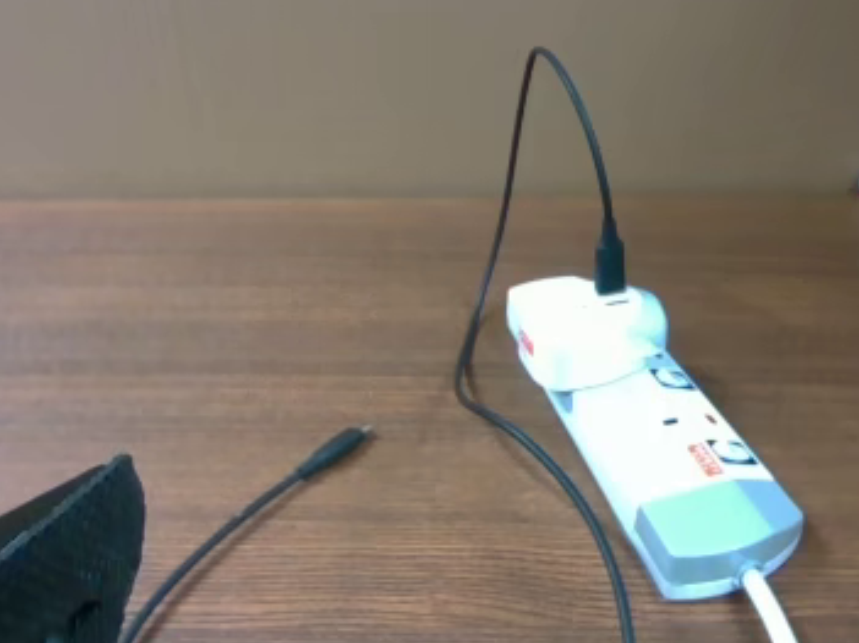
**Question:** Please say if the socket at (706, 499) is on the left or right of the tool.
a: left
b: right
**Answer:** b: right

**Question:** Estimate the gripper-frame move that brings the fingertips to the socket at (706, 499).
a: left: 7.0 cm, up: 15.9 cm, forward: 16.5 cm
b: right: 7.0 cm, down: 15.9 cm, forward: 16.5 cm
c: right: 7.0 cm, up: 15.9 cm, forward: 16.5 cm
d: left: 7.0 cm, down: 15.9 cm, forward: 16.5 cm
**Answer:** b: right: 7.0 cm, down: 15.9 cm, forward: 16.5 cm

